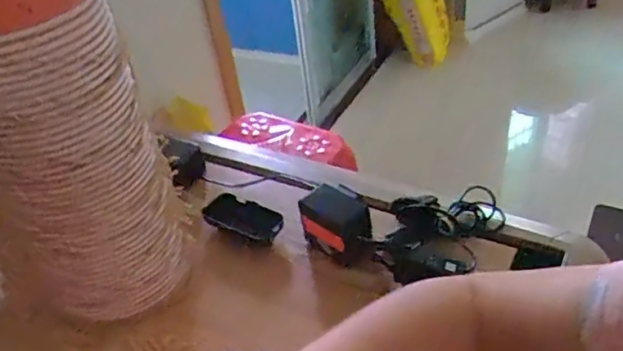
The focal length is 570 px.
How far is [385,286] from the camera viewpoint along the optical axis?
0.631 meters

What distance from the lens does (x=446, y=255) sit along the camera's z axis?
0.643 meters

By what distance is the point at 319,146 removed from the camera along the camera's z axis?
114.2 cm

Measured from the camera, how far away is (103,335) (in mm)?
615

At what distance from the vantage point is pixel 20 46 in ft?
1.423

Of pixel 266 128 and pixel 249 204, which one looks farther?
pixel 266 128

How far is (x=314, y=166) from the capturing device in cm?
84.0

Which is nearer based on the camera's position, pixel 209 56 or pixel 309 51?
pixel 209 56

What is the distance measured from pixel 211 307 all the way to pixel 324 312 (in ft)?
0.415

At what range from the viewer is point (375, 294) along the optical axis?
631 mm

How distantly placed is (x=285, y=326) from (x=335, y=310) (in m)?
0.059

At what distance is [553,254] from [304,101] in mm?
1812

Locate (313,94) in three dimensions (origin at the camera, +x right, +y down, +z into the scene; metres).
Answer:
(0.010, -0.328, 2.321)

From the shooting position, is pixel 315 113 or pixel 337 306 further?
pixel 315 113

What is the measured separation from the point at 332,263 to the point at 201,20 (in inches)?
40.83

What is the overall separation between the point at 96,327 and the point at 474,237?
1.428ft

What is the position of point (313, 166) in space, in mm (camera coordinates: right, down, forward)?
(2, -13, 845)

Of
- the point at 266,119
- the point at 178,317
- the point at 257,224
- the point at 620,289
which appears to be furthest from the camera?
the point at 266,119

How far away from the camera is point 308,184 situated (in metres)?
0.786

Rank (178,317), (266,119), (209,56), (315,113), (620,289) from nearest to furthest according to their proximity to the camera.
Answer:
1. (620,289)
2. (178,317)
3. (266,119)
4. (209,56)
5. (315,113)

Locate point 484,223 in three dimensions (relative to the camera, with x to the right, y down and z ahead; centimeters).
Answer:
(21.3, 6.0, 70.8)

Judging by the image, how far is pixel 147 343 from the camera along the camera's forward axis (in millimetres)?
604

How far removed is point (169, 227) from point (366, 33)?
157.1 centimetres
